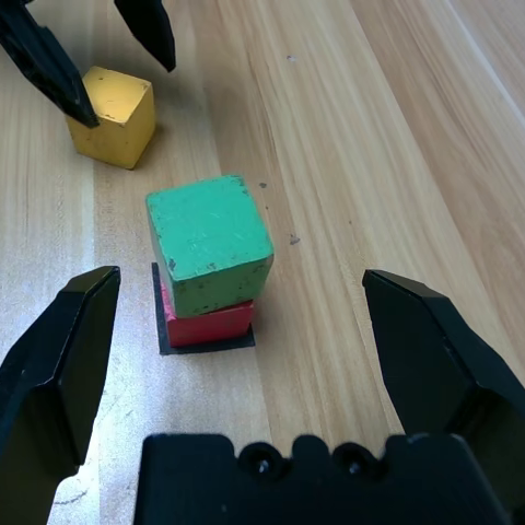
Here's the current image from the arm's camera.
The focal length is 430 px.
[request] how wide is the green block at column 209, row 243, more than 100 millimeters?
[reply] No.
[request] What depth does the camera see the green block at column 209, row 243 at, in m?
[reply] 0.169 meters.
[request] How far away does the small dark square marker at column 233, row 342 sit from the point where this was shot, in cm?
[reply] 22.9 centimeters.
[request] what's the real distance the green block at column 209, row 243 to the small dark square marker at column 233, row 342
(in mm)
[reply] 79 millimeters.
